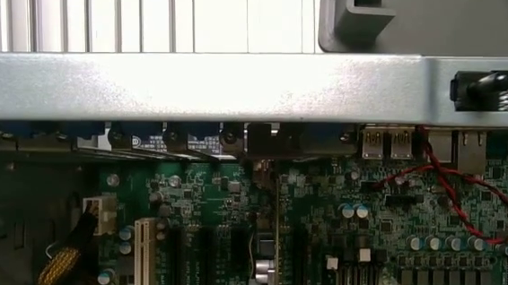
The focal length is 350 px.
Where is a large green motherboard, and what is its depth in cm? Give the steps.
Pixel: (383, 263)
Edges: (101, 267), (506, 270)
Size in the image = √((506 − 101)² + (270 − 267)²) = 405 px
Actual size ≈ 27.3 cm
Depth = focal length × actual size / size in the image = 350 × 27.3 / 405 = 23.6 cm
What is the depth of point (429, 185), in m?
0.235
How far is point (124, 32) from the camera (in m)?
0.254
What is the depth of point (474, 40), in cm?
24.4
